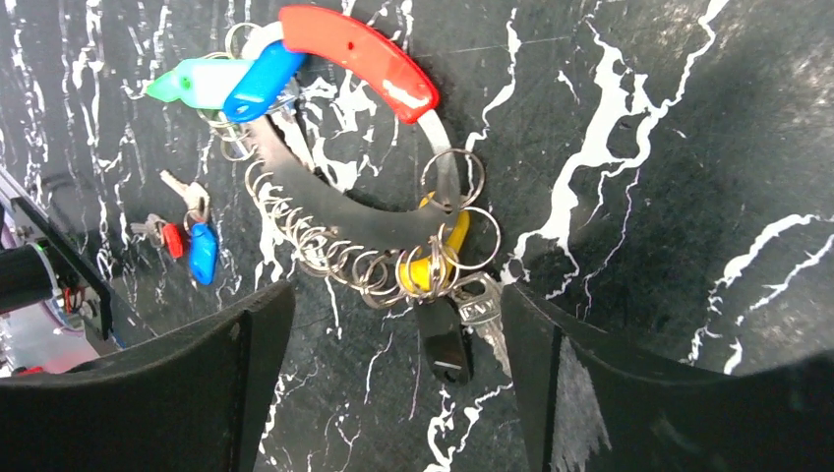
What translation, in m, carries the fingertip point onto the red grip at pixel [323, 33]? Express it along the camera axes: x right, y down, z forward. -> (-0.029, -0.097, 0.014)
